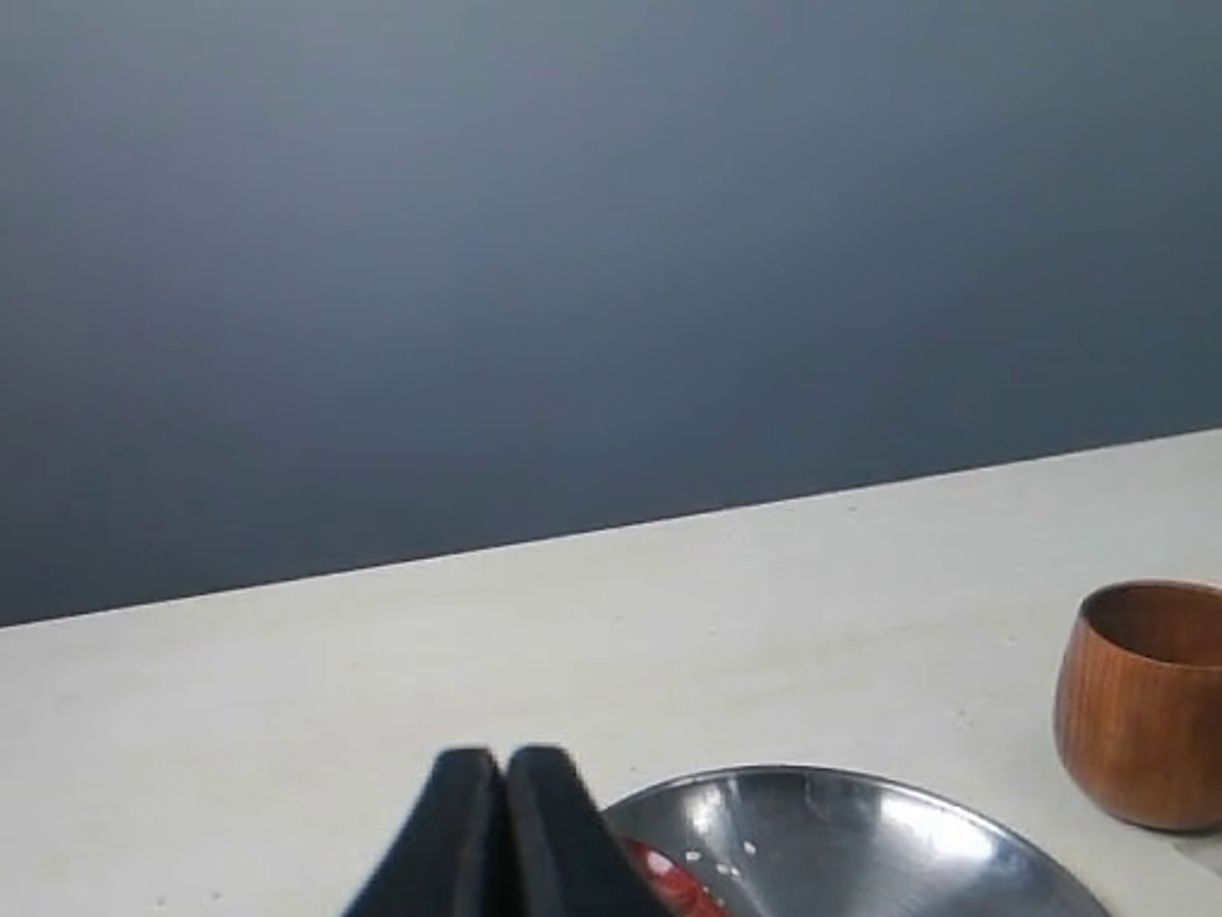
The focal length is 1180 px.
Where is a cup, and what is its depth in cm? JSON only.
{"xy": [1163, 706], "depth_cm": 42.1}
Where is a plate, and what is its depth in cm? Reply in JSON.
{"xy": [925, 877], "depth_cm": 43.4}
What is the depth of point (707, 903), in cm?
42.1
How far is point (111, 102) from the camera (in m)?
0.866
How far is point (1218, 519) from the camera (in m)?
0.668
